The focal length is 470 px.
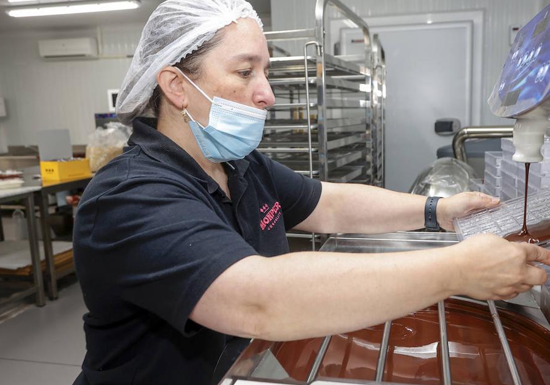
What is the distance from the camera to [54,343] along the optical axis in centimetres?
294

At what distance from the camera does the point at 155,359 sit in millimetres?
916

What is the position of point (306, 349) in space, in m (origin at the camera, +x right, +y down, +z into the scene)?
(0.06, 0.30, 0.89)

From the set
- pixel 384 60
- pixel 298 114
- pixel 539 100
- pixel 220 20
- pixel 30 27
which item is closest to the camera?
pixel 539 100

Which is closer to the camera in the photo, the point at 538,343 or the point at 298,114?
the point at 538,343

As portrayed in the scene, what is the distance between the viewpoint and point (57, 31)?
7.85 meters

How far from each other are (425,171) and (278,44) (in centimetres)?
375

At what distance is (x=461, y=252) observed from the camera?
66 cm

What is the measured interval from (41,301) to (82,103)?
519cm

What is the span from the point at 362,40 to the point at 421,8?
0.66 m

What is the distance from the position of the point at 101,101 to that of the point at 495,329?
311 inches

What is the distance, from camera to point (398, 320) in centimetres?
99

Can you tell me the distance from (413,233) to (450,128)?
351cm

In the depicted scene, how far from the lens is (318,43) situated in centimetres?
223

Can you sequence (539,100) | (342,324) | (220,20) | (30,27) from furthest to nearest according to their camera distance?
(30,27), (220,20), (342,324), (539,100)

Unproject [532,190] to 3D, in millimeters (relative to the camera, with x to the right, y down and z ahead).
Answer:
(718, -4, 1257)

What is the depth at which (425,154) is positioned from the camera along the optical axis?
15.5ft

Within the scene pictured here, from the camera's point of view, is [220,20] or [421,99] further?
[421,99]

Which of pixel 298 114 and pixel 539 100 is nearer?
pixel 539 100

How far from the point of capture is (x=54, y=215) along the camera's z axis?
505 cm

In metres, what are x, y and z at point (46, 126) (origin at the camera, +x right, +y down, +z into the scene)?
(-3.82, -1.10, 8.21)

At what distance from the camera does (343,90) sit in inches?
128

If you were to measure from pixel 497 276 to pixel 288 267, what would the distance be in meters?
0.31
